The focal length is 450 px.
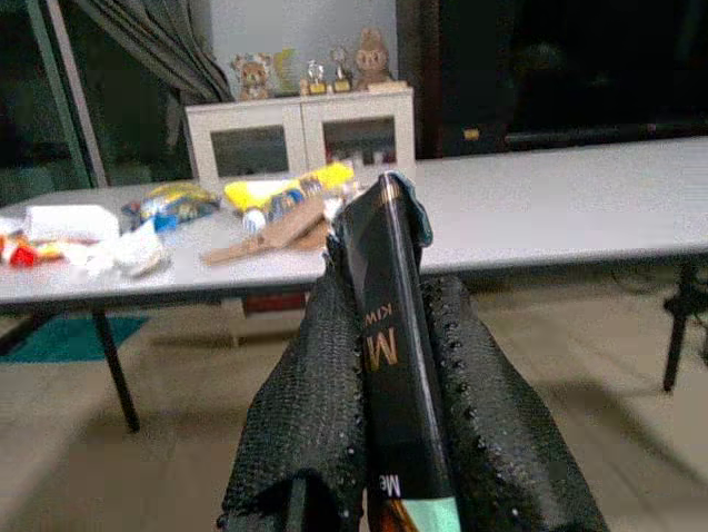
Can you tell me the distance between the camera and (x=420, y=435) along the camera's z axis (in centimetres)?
6.1

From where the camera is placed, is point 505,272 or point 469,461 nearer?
point 469,461

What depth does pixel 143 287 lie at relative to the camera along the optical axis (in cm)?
45.1

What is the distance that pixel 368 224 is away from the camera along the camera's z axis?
0.078 metres

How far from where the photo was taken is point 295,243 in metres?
0.534

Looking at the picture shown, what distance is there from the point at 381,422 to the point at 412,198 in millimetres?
39

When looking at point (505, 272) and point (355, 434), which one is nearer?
point (355, 434)

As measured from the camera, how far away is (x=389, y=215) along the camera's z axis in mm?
74

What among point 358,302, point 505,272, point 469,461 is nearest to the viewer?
point 469,461

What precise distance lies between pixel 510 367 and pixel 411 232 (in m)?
0.028

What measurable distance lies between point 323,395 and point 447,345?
2.2cm

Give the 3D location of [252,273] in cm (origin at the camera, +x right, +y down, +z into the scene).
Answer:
(-10.5, 0.7, 46.5)

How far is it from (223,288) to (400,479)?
40.7cm

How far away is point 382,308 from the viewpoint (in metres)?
0.070

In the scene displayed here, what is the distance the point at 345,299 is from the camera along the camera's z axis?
81mm

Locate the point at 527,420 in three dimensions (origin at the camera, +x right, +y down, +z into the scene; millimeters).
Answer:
(24, 21, 61)

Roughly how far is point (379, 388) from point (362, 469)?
0.013 m

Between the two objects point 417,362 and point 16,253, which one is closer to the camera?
point 417,362

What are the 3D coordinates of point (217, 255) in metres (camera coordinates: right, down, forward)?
(-0.159, -0.012, 0.520)

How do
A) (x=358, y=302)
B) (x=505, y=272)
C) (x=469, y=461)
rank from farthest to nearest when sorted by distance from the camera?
(x=505, y=272)
(x=358, y=302)
(x=469, y=461)

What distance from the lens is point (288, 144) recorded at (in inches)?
57.99

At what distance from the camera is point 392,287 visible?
0.228 ft
